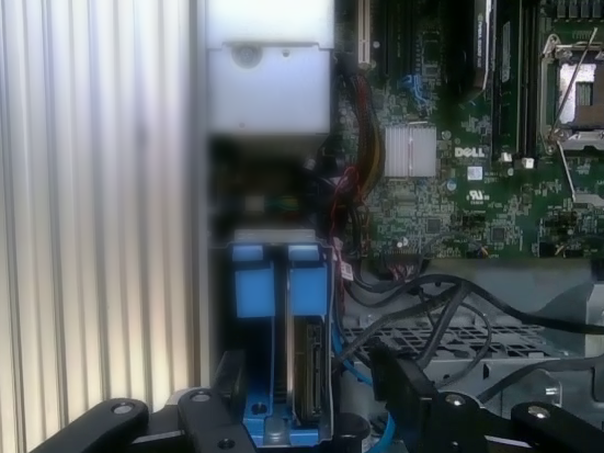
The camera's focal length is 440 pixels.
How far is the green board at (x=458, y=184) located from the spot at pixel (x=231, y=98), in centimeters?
23.7 centimetres

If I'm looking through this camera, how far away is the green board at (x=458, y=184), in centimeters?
38.4 centimetres

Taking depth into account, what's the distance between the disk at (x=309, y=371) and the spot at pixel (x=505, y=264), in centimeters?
24.6 centimetres

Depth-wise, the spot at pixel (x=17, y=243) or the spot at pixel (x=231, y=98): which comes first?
the spot at pixel (x=231, y=98)

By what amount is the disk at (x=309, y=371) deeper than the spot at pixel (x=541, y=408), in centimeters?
13.3 centimetres

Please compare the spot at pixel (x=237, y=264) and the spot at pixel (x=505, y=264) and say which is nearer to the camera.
the spot at pixel (x=237, y=264)

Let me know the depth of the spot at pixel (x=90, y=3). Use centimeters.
37.1 centimetres

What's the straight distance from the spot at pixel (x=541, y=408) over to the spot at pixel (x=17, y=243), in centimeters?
40.7 centimetres

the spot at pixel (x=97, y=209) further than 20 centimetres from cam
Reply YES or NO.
YES

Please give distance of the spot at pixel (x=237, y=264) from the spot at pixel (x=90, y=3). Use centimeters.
29.5 centimetres

